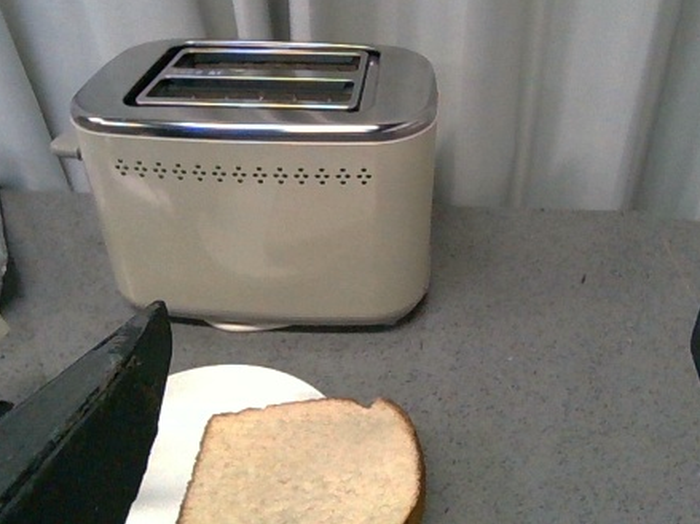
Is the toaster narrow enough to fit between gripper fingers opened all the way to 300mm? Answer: Yes.
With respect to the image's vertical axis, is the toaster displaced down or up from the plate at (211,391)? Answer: up
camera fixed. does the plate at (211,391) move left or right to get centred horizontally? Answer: right
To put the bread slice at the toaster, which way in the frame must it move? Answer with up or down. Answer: up
